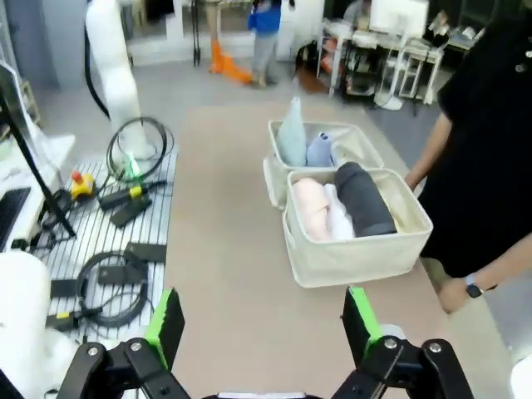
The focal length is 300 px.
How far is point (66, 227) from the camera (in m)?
0.712
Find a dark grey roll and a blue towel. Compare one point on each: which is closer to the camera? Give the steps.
Dark grey roll: at (357, 191), depth ~ 60.4 cm
Blue towel: at (318, 151), depth ~ 74.6 cm
Comparison: 60.4 < 74.6
Closer: dark grey roll
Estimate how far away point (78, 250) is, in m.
0.817
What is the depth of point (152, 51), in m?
3.774
